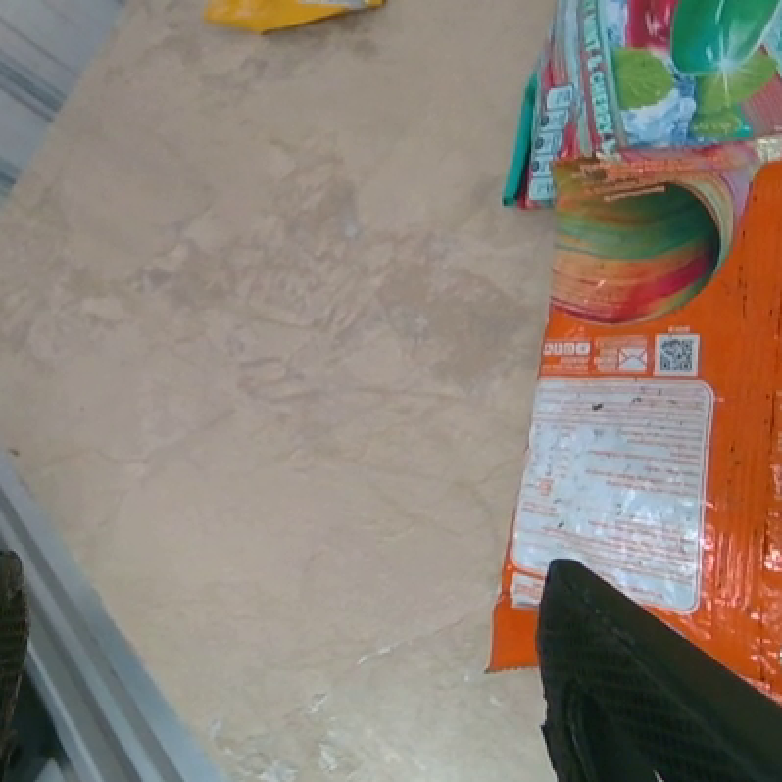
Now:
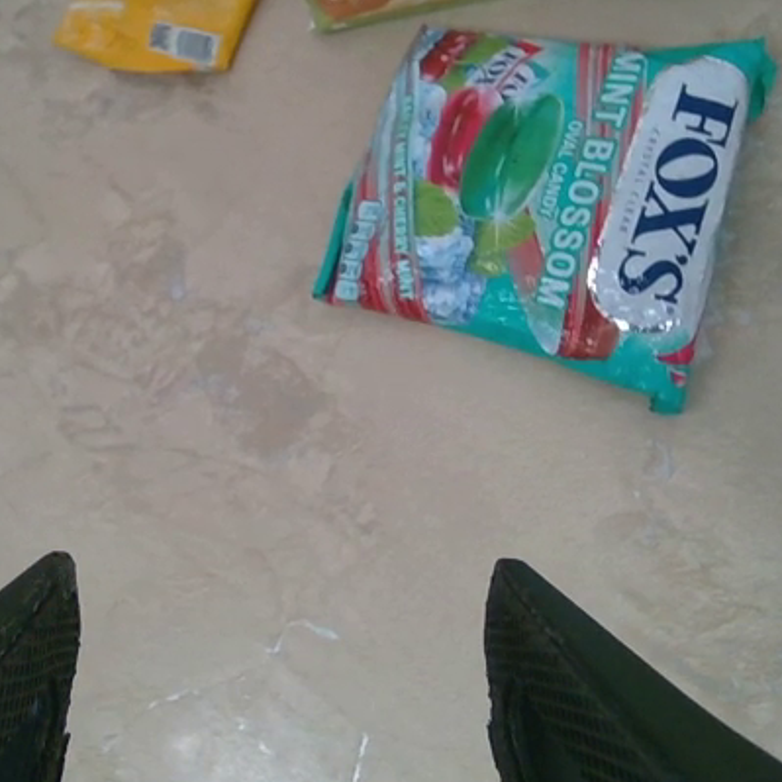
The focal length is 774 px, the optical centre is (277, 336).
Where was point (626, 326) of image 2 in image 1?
out of view
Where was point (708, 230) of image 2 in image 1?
out of view
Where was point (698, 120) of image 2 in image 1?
out of view
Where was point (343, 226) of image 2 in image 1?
[531, 122]
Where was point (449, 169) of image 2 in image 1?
[655, 27]
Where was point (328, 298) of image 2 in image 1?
[520, 203]
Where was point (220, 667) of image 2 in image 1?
[435, 614]
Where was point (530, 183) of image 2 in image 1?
[763, 17]
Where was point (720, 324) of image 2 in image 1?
out of view
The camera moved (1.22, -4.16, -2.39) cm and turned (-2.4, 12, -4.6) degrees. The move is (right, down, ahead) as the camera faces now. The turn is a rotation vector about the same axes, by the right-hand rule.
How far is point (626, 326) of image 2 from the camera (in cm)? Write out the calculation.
Same point in image 1: out of view, so can't triangulate
Estimated depth: about 25.8 cm
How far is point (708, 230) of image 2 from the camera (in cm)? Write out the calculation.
Same point in image 1: out of view, so can't triangulate
Estimated depth: about 25.3 cm
